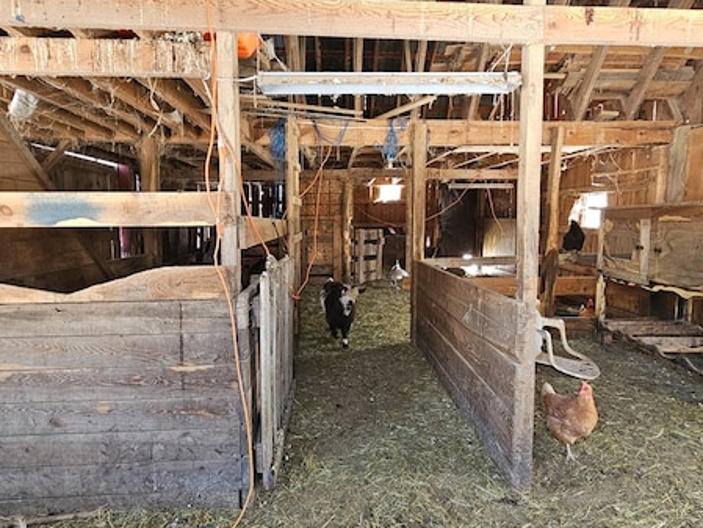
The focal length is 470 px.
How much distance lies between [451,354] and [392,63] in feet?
14.9

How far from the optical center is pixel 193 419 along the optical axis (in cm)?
233

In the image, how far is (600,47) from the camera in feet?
15.2

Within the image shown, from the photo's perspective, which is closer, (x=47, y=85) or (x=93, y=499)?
(x=93, y=499)

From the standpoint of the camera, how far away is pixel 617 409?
137 inches

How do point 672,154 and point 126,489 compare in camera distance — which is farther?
point 672,154

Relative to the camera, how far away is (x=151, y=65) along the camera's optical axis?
228cm

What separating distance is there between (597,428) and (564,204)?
646 centimetres

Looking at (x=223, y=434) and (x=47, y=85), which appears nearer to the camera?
(x=223, y=434)

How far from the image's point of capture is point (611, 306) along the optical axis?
258 inches

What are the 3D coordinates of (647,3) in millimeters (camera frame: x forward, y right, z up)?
(4558, 3017, 2650)

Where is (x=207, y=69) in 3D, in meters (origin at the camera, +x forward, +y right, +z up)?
(2.30, -0.71, 0.97)

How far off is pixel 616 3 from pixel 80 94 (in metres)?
4.46

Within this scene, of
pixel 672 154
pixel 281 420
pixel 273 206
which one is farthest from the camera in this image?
pixel 273 206

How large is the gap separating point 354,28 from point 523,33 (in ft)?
2.83

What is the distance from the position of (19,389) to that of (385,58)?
18.9 ft

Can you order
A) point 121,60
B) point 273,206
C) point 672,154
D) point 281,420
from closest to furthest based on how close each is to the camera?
point 121,60 < point 281,420 < point 672,154 < point 273,206

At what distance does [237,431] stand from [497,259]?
4.74 meters

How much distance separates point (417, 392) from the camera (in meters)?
3.95

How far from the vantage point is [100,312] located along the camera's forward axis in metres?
2.25

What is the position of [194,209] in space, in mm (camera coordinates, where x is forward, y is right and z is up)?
(2197, -729, 260)

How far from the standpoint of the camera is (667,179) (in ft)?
18.5

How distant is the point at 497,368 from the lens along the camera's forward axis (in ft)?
9.01
